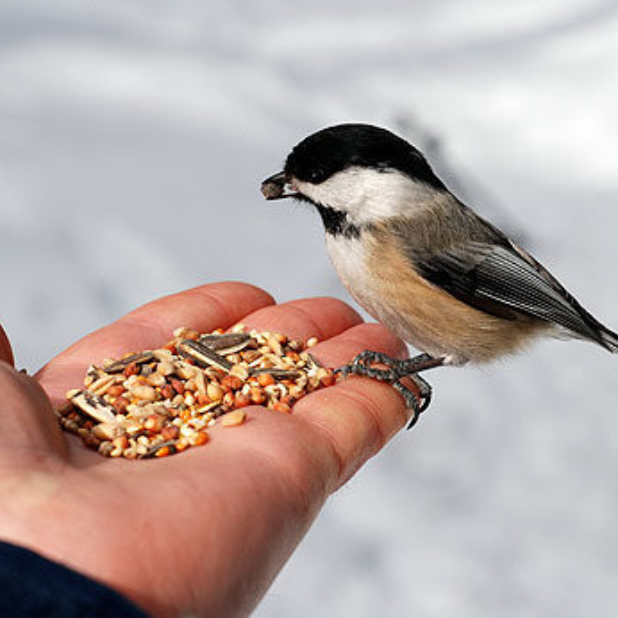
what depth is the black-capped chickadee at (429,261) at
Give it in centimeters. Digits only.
33.5
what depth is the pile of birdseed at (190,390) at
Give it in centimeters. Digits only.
32.3
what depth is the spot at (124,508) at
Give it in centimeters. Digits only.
26.1
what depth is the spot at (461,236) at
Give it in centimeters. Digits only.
34.4
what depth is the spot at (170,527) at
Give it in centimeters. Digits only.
26.0
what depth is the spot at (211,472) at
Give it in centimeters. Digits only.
27.4
